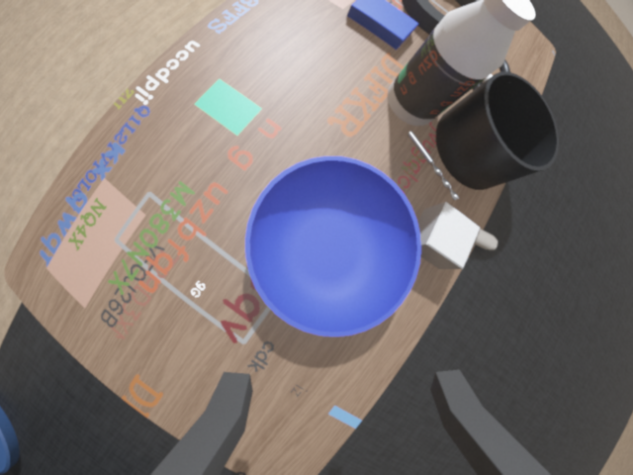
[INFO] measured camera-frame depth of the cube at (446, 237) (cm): 23
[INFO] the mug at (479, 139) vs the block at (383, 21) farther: block
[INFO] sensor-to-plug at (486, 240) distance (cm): 26
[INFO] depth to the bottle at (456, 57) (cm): 17
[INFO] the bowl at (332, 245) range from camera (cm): 24
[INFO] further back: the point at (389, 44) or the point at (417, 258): point at (389, 44)
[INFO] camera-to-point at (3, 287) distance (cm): 94
